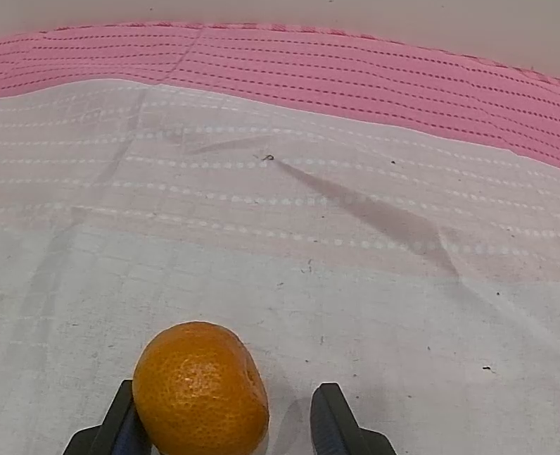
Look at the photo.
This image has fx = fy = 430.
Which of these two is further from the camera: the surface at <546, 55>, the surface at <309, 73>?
surface at <546, 55>
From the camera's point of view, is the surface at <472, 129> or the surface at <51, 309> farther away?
surface at <472, 129>
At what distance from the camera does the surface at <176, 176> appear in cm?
19.3
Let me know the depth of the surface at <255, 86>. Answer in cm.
27.6
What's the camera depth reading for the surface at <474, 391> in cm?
13.3
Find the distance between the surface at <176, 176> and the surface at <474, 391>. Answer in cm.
15.2
